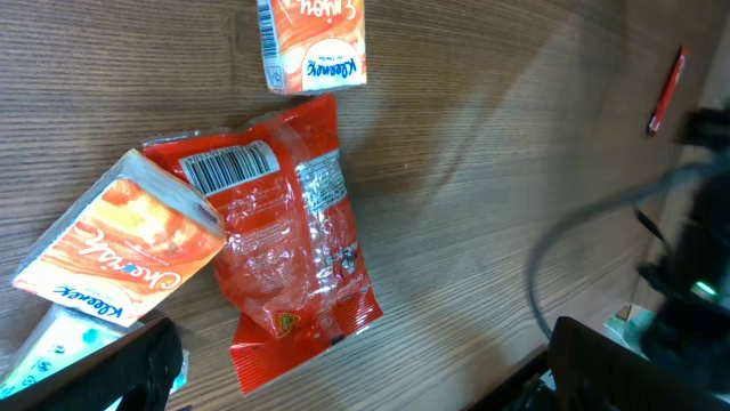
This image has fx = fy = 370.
- During a left-to-right gripper sweep in the camera's view, is the red pouch reached before or after the gripper's present spot?
= before
- If you cut the picture in two and binned the half without the orange carton at column 135, row 238, which half, right or left, did you bin?
= right
